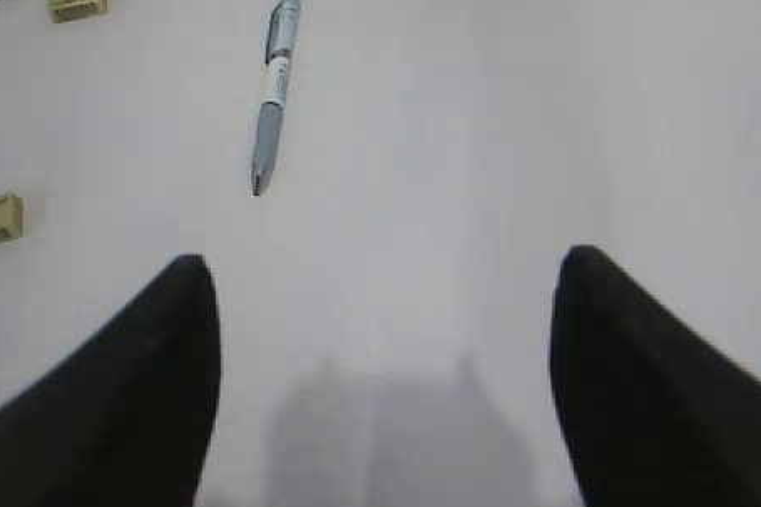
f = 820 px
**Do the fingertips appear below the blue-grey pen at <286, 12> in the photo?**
Yep.

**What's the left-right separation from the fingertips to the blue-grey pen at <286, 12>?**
The left/right displacement of the blue-grey pen at <286, 12> relative to the tool tip is 5.1 centimetres to the left.

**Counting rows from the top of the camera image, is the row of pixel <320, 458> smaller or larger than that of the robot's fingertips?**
The row number is larger for pixel <320, 458>.

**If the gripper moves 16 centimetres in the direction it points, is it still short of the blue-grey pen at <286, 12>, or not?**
yep

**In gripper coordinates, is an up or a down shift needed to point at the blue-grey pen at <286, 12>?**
For pointing at the blue-grey pen at <286, 12>, the required vertical shift in the gripper frame is down.

